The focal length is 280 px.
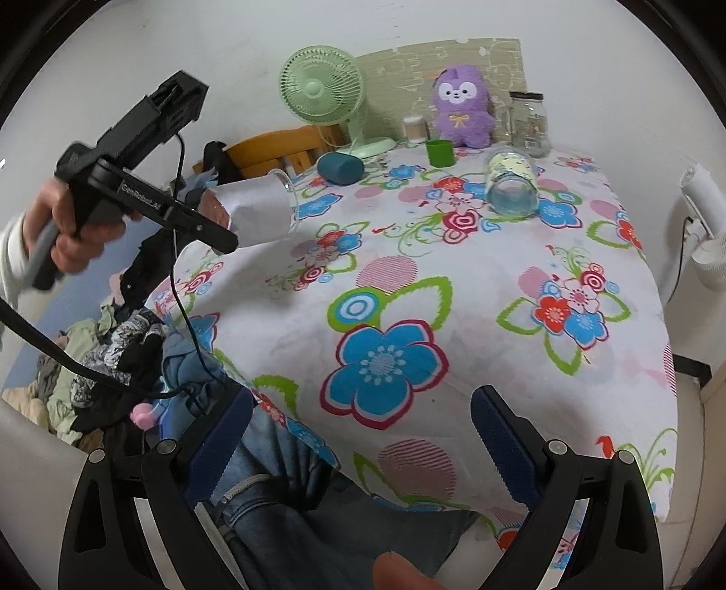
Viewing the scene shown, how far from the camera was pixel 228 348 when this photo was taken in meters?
0.26

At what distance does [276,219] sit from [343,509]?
308mm

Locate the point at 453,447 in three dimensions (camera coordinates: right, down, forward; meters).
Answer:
(0.054, 0.080, 0.142)

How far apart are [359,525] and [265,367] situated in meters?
0.19

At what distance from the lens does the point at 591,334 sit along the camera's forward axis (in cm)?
15.9

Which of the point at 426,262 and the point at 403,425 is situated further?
the point at 426,262

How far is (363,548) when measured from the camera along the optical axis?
0.669 feet

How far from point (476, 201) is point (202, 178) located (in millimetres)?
1261

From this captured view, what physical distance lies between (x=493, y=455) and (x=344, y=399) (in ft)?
0.38

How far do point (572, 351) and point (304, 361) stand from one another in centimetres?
20.8

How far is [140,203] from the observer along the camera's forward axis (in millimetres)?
128

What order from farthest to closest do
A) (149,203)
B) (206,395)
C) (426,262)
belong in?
(206,395) → (426,262) → (149,203)

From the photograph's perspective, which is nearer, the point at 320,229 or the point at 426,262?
the point at 426,262

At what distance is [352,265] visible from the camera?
0.30 meters

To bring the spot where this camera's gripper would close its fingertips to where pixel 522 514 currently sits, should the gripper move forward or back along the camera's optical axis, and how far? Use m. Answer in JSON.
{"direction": "back", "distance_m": 0.021}

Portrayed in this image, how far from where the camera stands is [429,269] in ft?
0.85

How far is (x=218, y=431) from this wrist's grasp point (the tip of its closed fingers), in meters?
0.07

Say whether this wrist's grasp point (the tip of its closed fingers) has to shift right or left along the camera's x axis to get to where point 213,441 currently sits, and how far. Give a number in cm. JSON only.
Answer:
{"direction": "left", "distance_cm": 4.9}

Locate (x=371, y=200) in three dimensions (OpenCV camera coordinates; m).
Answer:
(0.016, -0.168, 0.409)

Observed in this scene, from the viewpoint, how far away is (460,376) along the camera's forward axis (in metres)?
0.17

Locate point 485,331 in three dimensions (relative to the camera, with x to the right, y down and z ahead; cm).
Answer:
(9.2, 1.6, 19.4)

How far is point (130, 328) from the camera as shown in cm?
73.9

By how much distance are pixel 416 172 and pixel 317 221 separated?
211 mm

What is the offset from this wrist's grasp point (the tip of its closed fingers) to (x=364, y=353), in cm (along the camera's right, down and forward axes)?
(0.1, -0.3, 8.0)

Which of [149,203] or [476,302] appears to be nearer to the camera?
[149,203]

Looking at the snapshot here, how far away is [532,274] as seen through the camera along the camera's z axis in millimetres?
219

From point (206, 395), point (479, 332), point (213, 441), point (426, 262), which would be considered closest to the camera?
point (213, 441)
